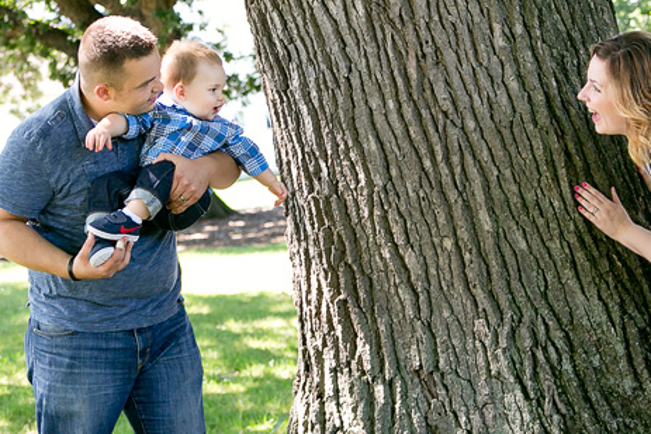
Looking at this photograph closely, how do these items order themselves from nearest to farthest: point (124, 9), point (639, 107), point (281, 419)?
point (639, 107), point (281, 419), point (124, 9)

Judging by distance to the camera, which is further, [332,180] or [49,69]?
[49,69]

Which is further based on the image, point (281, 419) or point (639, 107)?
point (281, 419)

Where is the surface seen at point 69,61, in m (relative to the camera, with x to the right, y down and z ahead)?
(-4.49, -2.73, 19.41)

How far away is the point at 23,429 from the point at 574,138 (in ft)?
14.8

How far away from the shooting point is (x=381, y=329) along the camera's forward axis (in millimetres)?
3525

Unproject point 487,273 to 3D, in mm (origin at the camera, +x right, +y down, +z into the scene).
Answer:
(521, 181, 3393)

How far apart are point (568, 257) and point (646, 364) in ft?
1.44

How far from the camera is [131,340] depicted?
3.37 m

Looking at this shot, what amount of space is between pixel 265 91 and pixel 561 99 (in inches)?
41.8

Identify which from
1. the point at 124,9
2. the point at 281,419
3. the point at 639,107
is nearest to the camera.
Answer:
the point at 639,107

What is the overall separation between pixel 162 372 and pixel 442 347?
0.91m

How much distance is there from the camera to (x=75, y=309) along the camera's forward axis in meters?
3.33

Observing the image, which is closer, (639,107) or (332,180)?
(639,107)

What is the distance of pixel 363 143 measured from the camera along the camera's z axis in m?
3.46

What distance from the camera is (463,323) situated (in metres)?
3.41

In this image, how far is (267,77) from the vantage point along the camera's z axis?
3.70m

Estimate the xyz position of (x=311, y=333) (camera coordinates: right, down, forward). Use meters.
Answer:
(-0.05, 0.41, 3.74)

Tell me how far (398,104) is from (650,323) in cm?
110

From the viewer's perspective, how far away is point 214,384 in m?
7.51

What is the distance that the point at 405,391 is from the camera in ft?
11.5

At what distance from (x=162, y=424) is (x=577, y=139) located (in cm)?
164

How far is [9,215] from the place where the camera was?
3253 millimetres
